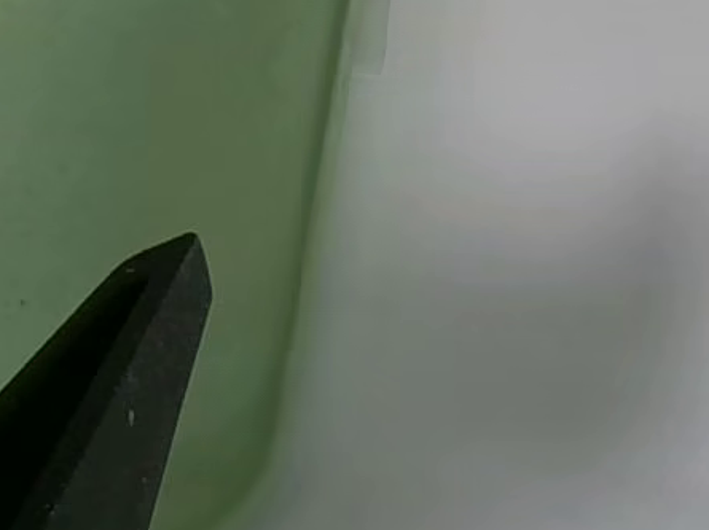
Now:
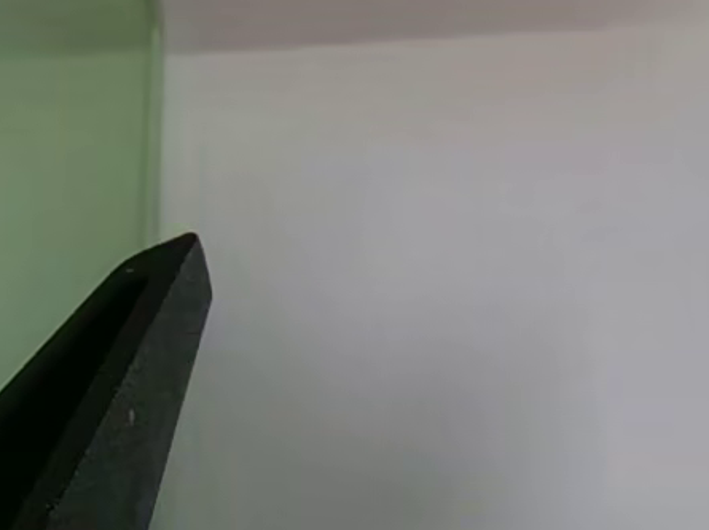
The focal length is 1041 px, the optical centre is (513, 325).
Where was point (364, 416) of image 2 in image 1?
[651, 260]
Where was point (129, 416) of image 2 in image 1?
on the gripper
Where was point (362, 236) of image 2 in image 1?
out of view
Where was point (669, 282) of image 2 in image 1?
out of view
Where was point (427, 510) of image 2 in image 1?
out of view
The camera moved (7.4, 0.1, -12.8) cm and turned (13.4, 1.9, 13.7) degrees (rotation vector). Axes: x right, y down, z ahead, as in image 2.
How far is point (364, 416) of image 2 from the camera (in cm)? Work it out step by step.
In image 1: (651, 260)
Lens distortion: small
Without the rotation = (651, 260) rotated by (-13.4, -1.9, -13.7) degrees = (627, 476)
Disparity in x = 627 - 364 = 263 px
Pixels from centre = 627 - 513 = 114 px
Depth = (focal length · move right - pixels from centre · move ahead) / disparity = (1041 · 7.4 - 114 · (-12.8)) / 263 = (7703.4 - (-1459.2)) / 263 = 9162.6 / 263 = 34.8 cm
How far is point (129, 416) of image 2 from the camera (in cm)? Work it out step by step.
In image 1: it moves with the camera, so can't triangulate
Estimated depth ≈ 10.1 cm
